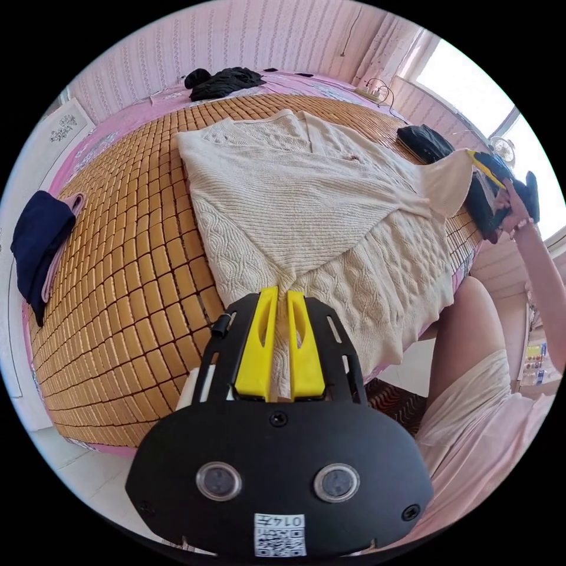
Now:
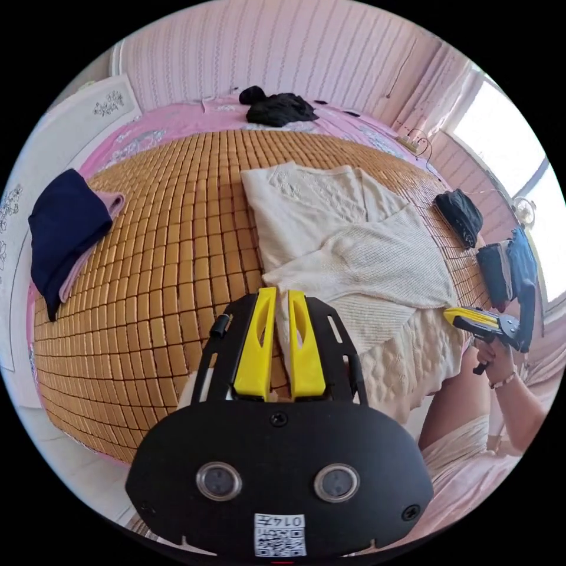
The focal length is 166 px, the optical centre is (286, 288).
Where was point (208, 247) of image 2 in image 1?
[149, 206]
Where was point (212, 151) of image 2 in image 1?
[156, 132]
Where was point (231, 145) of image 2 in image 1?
[173, 123]
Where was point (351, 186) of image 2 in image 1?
[291, 125]
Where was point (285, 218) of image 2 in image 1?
[216, 160]
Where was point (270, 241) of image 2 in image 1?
[198, 179]
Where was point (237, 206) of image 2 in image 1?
[174, 166]
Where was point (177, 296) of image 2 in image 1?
[122, 253]
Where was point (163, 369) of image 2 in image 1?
[114, 325]
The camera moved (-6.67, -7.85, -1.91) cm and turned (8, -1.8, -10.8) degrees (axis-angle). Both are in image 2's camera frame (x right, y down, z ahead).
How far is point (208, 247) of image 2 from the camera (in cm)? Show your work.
In image 1: (149, 206)
Lens distortion: too large to triangulate
Depth: about 23.3 cm
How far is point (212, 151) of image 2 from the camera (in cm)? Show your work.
In image 1: (156, 132)
Lens distortion: too large to triangulate
Depth: about 32.7 cm
